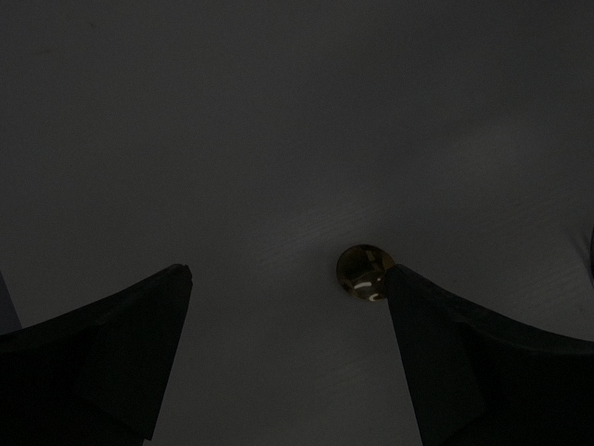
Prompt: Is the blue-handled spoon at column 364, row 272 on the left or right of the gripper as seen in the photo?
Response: right

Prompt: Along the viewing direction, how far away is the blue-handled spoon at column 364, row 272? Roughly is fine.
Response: 243 mm

